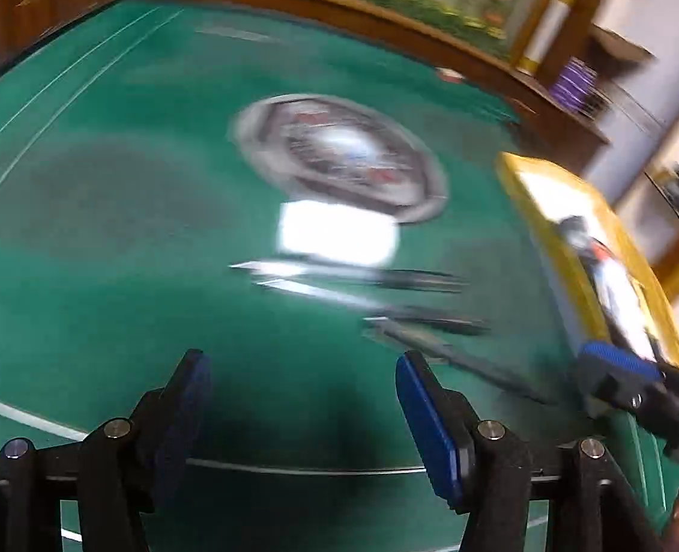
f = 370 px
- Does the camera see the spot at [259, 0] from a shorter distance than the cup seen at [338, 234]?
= No.
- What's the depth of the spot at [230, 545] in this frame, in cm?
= 11.4
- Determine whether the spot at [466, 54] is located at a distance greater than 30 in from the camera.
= Yes.
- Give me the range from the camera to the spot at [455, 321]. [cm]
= 23.1
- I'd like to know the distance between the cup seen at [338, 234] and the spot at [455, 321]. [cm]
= 9.6
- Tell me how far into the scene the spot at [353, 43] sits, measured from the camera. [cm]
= 55.5
